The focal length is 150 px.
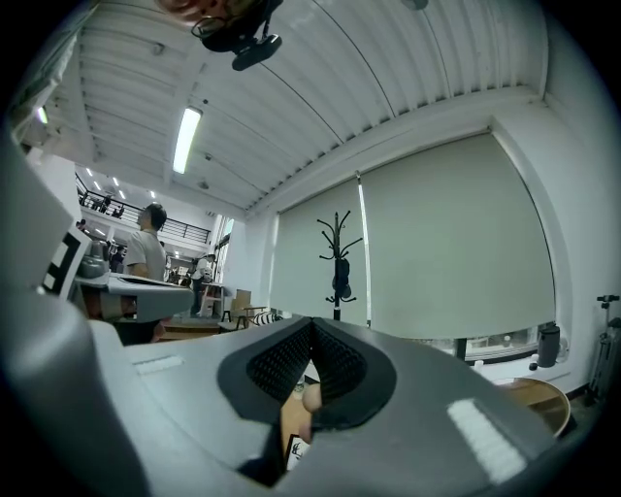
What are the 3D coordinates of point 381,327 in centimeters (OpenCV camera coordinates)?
(62.5, 75.5, 115.2)

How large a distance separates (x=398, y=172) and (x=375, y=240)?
32.01 inches

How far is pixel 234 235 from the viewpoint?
3.893 metres

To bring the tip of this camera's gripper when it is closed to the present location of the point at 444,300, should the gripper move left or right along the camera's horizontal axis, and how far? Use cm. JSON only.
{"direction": "right", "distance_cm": 104.2}

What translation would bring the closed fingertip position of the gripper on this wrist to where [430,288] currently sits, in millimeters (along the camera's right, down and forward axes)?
(962, 305, 866)

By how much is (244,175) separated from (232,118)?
1.040 meters

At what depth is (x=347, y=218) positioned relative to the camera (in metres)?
1.699

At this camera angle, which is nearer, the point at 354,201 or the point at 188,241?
the point at 354,201

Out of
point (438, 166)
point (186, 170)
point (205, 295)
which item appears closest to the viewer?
point (438, 166)

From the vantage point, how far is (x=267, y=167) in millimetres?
2071

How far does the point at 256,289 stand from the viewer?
2390 millimetres

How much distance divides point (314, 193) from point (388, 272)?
61.10 inches

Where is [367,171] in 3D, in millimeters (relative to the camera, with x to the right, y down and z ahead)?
(676, -923, 1649)

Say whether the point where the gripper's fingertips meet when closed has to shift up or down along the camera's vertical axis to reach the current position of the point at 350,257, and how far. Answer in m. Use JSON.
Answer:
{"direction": "down", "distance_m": 0.087}

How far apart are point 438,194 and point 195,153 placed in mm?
3131

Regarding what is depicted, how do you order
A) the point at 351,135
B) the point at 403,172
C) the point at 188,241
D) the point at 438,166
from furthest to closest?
the point at 188,241 → the point at 351,135 → the point at 403,172 → the point at 438,166

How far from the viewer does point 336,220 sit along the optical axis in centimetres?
118.5

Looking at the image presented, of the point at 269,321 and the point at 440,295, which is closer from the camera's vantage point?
the point at 440,295

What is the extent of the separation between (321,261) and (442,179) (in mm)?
1604

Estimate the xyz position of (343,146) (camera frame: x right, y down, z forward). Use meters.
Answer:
(0.382, -1.274, 1.644)

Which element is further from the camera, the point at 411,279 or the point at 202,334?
the point at 202,334

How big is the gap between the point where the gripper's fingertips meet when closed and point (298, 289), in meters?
1.965

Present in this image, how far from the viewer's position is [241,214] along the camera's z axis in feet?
10.845

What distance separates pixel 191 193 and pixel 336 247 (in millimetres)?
3271

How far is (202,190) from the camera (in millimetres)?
2524

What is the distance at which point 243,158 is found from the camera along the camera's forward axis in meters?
1.865

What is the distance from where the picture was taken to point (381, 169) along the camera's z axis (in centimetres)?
151.7
